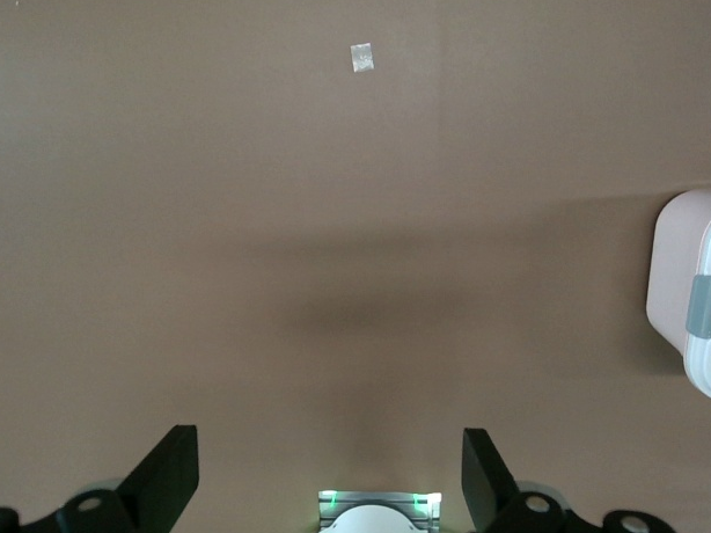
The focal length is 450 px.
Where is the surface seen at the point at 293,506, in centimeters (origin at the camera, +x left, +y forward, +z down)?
(10.1, 73.2, 39.4)

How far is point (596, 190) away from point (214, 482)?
715 millimetres

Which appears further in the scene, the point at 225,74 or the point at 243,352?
the point at 243,352

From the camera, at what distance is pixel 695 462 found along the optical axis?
2.159 feet

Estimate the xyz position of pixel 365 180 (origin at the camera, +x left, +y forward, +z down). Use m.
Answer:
(-0.013, 0.569, -0.109)

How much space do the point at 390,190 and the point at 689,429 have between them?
55.8cm

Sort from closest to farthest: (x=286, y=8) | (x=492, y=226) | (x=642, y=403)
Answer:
(x=286, y=8), (x=492, y=226), (x=642, y=403)

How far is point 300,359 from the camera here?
0.651 m

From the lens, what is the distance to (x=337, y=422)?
678 mm

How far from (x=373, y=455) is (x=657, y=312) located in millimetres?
443

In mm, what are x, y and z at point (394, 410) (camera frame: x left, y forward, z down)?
(-58, 666, 215)

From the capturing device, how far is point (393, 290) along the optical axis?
24.02 inches

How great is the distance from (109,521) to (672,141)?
2.125 feet

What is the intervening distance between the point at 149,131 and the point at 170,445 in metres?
0.532

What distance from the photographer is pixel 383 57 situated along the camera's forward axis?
20.68 inches

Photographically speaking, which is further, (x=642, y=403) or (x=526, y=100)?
(x=642, y=403)

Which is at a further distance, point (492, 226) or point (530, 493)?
point (492, 226)

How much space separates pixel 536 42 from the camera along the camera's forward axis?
1.671 ft

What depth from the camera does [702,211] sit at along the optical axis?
45.6 cm

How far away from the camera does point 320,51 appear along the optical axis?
0.528 metres

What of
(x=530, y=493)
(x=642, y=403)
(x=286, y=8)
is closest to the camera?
(x=530, y=493)

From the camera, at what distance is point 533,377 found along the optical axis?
634mm

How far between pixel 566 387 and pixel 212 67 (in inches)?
25.09
